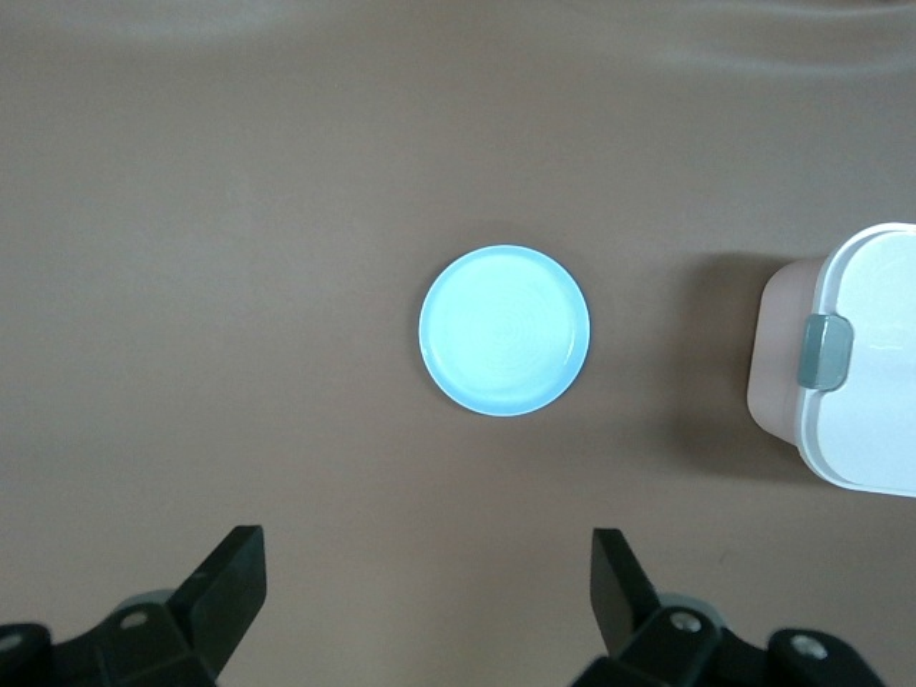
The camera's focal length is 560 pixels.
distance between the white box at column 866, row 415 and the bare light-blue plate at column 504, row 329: 34.7 cm
